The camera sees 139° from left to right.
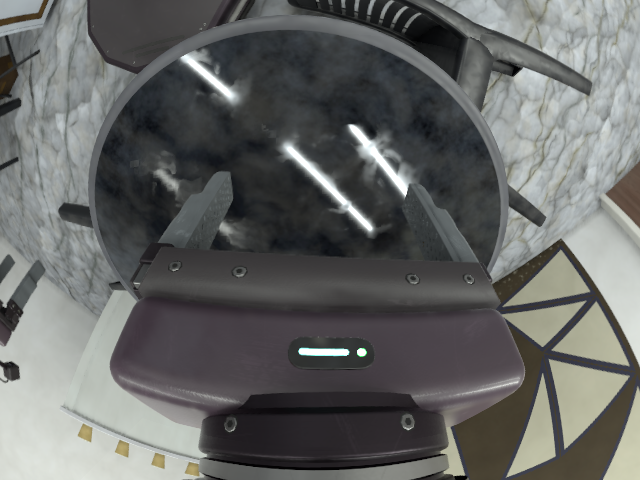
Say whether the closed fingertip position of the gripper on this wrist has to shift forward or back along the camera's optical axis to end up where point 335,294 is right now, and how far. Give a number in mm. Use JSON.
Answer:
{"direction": "back", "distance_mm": 93}

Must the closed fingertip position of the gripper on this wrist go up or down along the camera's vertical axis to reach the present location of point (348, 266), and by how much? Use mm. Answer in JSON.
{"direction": "down", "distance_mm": 39}

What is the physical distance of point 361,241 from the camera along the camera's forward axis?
0.287 meters

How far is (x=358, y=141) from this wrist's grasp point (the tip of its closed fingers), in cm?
8.2

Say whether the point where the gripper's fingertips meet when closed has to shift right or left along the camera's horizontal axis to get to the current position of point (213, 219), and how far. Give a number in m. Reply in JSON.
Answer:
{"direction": "left", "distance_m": 0.055}

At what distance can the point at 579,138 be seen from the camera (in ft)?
2.633

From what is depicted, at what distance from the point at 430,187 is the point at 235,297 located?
0.230 m

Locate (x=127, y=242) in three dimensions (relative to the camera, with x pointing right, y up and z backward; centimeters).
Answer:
(-25.9, -0.3, -28.8)

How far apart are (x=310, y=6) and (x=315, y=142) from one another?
0.731 metres

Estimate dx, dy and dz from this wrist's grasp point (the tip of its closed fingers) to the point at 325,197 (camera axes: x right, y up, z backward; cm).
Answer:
(0.5, 0.9, -9.0)

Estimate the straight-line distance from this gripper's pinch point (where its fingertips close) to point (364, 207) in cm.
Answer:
10.7

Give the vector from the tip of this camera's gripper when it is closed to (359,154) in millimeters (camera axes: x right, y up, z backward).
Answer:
(35, 44, -61)

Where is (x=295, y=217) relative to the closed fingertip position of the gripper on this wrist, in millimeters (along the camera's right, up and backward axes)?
(-25, -9, -105)

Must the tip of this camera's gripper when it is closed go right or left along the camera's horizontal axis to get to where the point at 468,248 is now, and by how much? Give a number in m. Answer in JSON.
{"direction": "right", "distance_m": 0.069}

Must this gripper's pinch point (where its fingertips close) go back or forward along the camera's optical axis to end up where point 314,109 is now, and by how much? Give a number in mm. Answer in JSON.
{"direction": "forward", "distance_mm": 35}

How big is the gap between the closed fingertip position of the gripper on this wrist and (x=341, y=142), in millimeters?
77

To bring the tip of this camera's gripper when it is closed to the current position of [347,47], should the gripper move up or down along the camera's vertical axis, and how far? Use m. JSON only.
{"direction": "up", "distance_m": 0.114}

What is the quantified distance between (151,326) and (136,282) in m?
0.033

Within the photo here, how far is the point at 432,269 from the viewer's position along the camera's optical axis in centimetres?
7.8

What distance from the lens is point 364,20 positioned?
607 mm
